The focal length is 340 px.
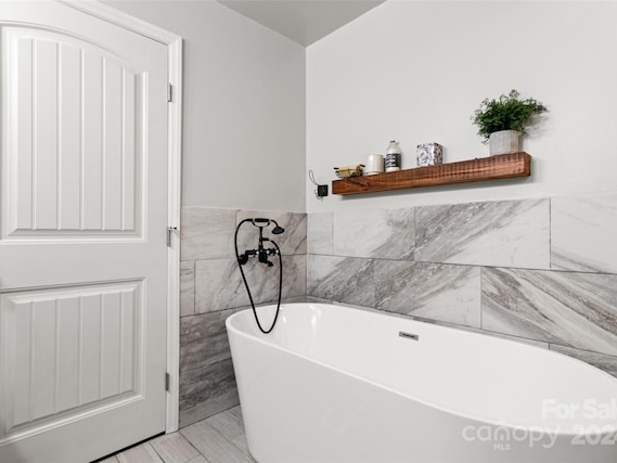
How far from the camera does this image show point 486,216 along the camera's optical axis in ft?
5.74

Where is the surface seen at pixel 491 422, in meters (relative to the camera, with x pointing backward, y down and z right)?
(-0.86, 0.48, 0.46)

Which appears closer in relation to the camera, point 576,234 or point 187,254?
point 576,234

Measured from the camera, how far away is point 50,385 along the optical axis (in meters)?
1.55

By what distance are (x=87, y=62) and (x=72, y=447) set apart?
1842 mm

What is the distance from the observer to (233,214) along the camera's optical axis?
2195 mm

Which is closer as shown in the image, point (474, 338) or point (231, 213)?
point (474, 338)

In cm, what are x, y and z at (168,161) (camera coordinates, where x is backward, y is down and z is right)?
(-192, -40, -79)

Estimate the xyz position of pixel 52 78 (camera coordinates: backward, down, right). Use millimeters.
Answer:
(-1545, -698, -1169)

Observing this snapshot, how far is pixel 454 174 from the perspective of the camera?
1770 millimetres

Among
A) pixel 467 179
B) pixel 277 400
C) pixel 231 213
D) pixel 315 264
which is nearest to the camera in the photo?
pixel 277 400

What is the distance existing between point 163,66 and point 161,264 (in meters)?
1.10

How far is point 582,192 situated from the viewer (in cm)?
148

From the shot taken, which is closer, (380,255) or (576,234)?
(576,234)

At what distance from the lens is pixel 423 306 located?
1981 millimetres

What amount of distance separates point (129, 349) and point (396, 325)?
4.67 ft

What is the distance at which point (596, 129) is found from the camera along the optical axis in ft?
4.76

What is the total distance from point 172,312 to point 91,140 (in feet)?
3.26

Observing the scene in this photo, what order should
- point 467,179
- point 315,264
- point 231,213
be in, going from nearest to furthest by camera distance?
point 467,179
point 231,213
point 315,264

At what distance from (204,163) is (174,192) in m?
0.28

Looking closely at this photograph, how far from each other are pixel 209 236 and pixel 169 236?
0.79ft

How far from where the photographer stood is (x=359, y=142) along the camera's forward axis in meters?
2.36

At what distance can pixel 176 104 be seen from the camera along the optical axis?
6.34 feet
